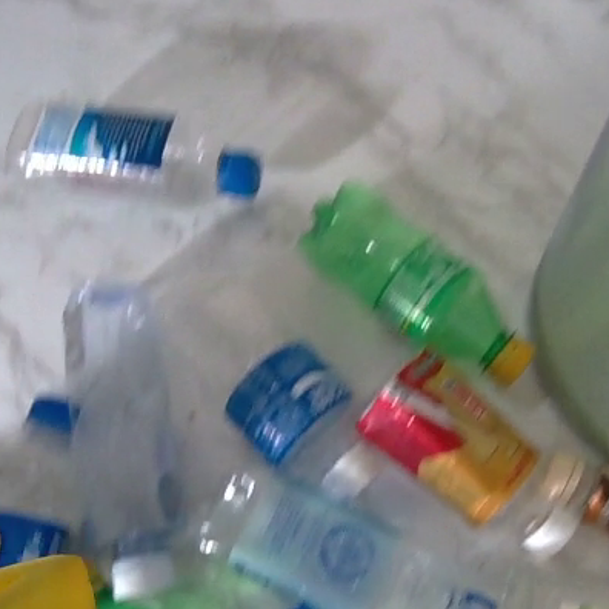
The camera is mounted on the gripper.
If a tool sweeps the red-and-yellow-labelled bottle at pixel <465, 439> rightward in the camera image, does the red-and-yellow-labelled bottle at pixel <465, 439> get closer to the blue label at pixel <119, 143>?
no
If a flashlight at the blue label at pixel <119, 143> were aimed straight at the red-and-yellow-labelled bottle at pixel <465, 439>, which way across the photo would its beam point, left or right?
right
